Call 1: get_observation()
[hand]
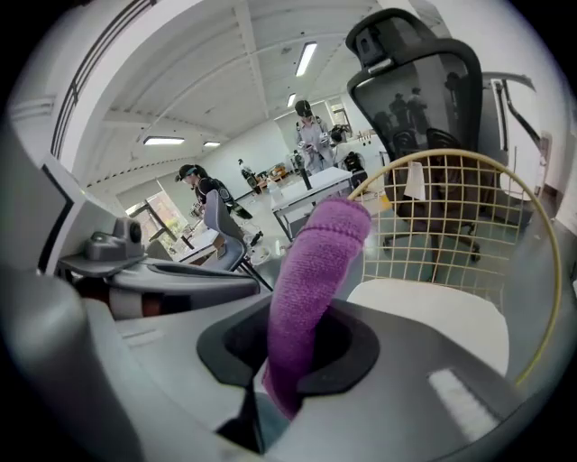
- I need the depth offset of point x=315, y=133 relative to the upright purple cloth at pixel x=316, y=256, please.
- 127.2 centimeters
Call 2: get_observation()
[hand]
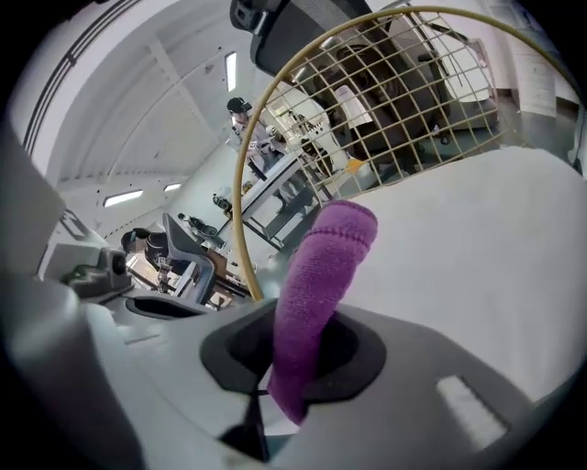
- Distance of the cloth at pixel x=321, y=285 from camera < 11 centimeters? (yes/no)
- yes
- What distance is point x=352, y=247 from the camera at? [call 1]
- 7.1 centimeters
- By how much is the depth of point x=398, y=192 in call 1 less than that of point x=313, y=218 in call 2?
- 73.1 centimeters
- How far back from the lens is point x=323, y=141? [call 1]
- 133.0 centimeters
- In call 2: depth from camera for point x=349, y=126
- 42.6 centimeters
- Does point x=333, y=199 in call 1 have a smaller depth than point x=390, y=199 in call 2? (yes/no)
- yes
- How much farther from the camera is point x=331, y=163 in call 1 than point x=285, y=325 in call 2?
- 143.9 centimeters
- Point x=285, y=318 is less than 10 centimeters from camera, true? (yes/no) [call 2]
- yes
